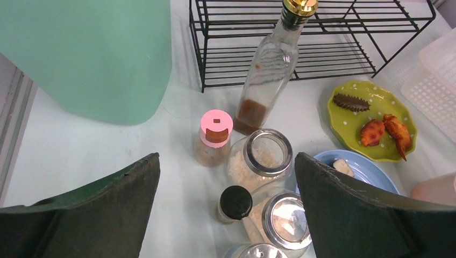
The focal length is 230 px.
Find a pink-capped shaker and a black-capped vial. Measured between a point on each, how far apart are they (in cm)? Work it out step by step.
Pink-capped shaker: at (215, 134), depth ~ 32.1 cm
Black-capped vial: at (235, 203), depth ~ 28.3 cm
Offset in the image plane ~ 8.8 cm
Depth offset = 32.1 - 28.3 = 3.8 cm
Straight-line distance = sqrt(offset in the image plane**2 + depth offset**2) = sqrt(8.8**2 + 3.8**2) = 9.6 cm
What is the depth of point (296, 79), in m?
0.522
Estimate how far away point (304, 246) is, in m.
0.280
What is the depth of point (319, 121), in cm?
48.3
